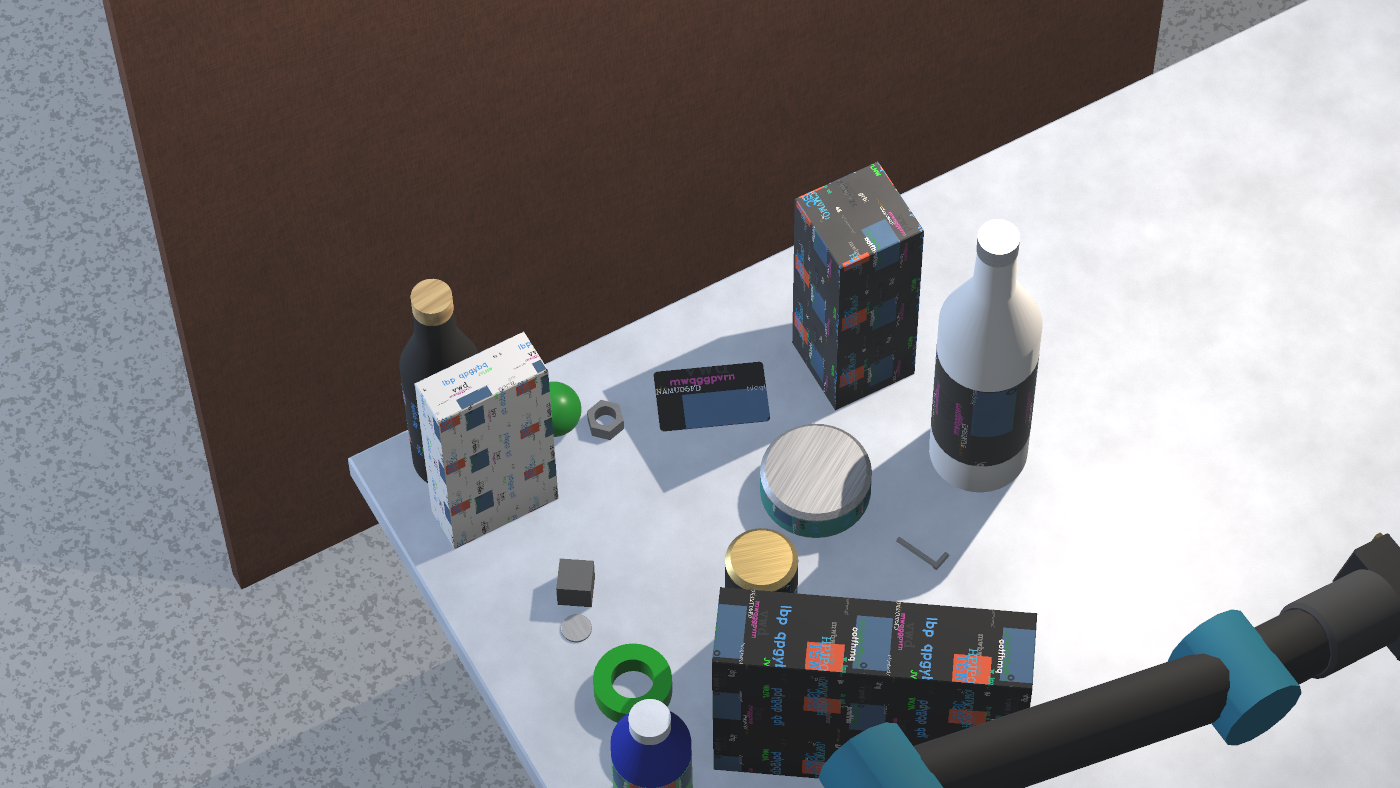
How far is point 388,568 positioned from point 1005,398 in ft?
3.726

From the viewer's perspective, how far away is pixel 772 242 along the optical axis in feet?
13.163

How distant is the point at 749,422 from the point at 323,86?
50.6 centimetres

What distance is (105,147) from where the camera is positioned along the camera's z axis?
14.052ft

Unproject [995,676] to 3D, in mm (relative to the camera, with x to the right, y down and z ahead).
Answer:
(207, 197, 2876)

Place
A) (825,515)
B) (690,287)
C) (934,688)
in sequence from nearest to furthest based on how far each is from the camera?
(934,688)
(825,515)
(690,287)

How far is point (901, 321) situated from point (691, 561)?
0.242 meters

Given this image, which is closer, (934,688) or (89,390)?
(934,688)

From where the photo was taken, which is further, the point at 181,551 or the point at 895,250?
the point at 181,551

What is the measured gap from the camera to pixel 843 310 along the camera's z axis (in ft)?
10.061

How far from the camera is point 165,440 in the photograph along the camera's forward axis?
4.101 meters

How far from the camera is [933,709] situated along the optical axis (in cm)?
291.2

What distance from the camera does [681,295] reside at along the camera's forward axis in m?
4.002

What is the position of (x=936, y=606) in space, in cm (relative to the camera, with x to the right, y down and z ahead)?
(16.7, 15.0, 290.4)

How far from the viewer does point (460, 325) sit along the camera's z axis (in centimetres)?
383.4

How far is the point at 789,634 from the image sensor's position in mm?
2894

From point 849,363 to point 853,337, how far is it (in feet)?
0.118

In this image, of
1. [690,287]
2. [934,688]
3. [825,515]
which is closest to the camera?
[934,688]

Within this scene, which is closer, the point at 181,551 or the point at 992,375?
the point at 992,375

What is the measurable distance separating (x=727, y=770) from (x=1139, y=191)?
23.96 inches

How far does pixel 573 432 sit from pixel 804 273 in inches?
8.95

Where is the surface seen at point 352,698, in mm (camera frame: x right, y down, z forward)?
(-334, 293, 3952)

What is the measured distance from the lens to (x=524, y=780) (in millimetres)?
3906
